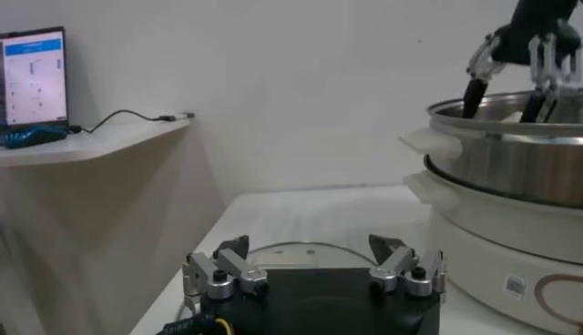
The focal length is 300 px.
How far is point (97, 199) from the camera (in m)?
0.854
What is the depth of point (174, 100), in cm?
75.2
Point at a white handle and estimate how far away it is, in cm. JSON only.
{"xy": [428, 142], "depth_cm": 33.6}
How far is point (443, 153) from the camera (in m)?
0.328
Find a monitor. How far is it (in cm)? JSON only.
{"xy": [33, 66], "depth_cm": 73.8}
